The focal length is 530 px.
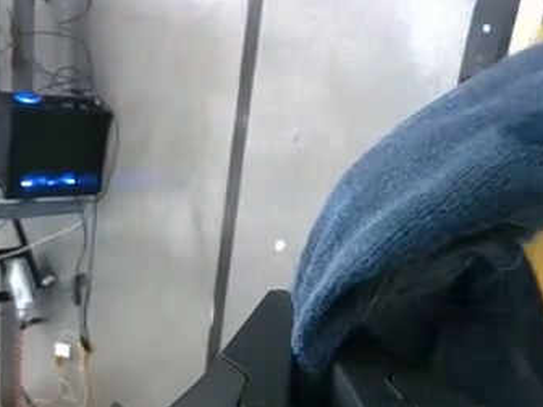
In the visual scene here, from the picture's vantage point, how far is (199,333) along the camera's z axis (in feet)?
7.45

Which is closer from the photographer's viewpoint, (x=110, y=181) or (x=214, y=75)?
(x=214, y=75)

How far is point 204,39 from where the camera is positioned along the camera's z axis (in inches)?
82.78

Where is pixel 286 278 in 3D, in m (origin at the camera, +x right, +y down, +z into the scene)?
(0.053, 0.267, 1.848)

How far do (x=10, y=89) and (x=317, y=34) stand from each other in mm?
1967

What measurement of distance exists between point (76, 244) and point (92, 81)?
989 millimetres

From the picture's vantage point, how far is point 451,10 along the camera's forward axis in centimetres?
134.9

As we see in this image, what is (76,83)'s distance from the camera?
2921 millimetres

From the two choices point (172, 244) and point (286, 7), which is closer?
point (286, 7)

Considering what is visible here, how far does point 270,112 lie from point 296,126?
140mm

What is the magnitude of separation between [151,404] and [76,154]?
1360mm

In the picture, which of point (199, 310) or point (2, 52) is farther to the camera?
point (2, 52)

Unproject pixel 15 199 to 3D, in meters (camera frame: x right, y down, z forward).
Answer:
(-1.301, -0.020, 2.613)

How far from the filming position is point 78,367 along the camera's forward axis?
3.28 m

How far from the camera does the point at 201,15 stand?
2.11 meters

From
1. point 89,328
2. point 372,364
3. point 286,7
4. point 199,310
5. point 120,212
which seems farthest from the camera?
point 89,328

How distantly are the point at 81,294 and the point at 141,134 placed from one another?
4.053ft

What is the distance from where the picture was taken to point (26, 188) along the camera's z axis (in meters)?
2.62

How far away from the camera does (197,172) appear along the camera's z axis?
2.20m

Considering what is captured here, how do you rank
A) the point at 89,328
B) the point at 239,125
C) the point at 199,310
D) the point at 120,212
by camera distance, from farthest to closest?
the point at 89,328 > the point at 120,212 > the point at 199,310 > the point at 239,125

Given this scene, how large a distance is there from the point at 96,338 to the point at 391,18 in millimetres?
2511

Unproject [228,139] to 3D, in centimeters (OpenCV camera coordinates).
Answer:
(-16.7, -24.5, 203.8)

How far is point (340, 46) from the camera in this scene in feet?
5.29
